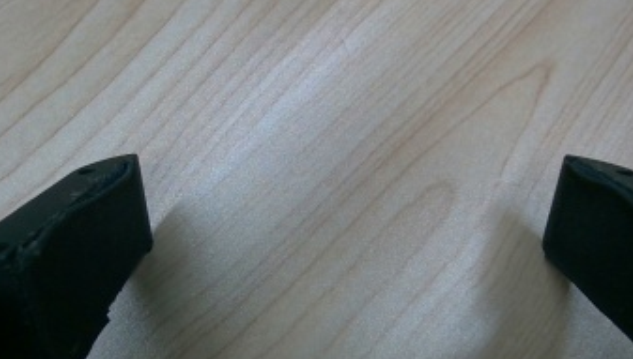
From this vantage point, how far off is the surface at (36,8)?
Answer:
12.7 cm
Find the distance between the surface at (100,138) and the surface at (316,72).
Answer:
6.2 cm
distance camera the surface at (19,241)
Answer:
5.5 cm
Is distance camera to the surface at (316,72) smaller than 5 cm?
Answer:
No
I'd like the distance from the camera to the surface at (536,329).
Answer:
9.2 cm
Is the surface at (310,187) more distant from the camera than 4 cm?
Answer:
Yes
